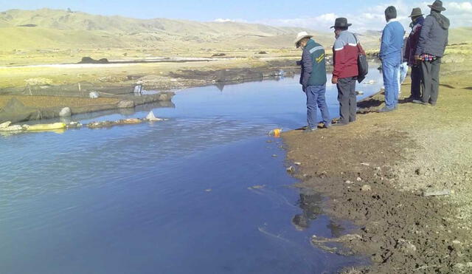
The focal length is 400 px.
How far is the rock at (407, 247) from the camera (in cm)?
378.1
